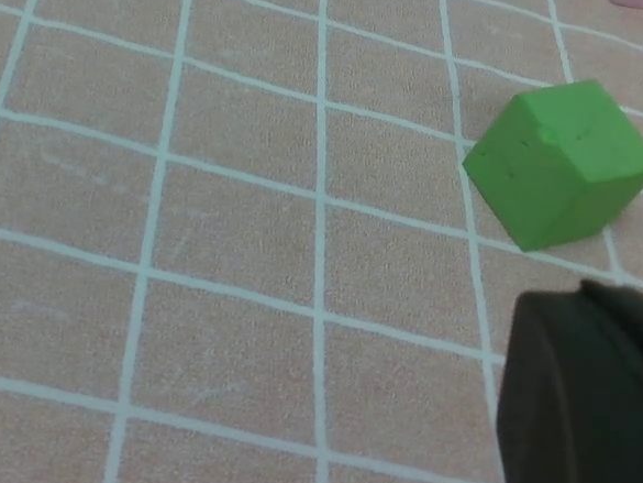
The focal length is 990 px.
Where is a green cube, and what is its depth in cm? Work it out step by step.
Position in the image: (562, 162)
Edges: (495, 213), (622, 112)
Span in pixels = sqrt((622 - 495)**2 + (213 - 112)**2) = 162 px
Real span ~ 4.6 cm
Distance from the camera = focal length * real span / span in pixels = 990 * 4.6 / 162 = 28.1 cm
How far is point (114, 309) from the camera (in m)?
0.231
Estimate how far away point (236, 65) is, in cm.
30.2
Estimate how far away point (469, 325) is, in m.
0.264
